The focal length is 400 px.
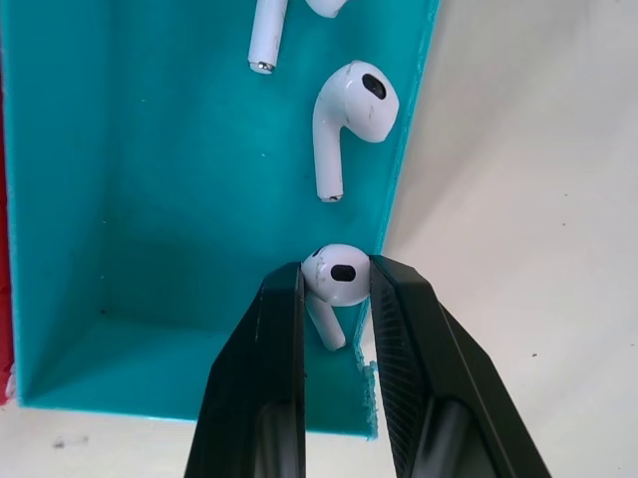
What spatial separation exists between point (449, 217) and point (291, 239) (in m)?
0.048

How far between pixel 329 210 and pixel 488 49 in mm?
61

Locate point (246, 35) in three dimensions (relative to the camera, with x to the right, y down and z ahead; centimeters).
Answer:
(-1.7, -5.2, 10.1)

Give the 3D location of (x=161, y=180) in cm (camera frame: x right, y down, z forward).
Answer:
(-4.3, -1.6, 11.1)

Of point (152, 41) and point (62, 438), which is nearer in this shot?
point (152, 41)

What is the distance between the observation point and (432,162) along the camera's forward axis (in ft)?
0.370

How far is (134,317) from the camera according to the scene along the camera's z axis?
11.9 centimetres

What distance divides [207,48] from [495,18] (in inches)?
2.99

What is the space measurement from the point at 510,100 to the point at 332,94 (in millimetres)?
54

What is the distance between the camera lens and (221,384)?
2.45 inches

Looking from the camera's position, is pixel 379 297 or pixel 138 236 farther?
pixel 138 236

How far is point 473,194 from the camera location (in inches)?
4.65

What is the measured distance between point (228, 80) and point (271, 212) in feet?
0.123

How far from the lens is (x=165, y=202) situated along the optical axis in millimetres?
113

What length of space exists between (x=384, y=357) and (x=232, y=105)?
0.075m

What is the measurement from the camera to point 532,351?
13.7 cm

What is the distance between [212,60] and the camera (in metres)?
0.102

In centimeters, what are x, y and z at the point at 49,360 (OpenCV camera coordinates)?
(-6.5, 3.0, 9.5)

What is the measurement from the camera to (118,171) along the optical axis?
110 mm

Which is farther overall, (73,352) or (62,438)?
(62,438)

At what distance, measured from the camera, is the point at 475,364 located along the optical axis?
64 mm
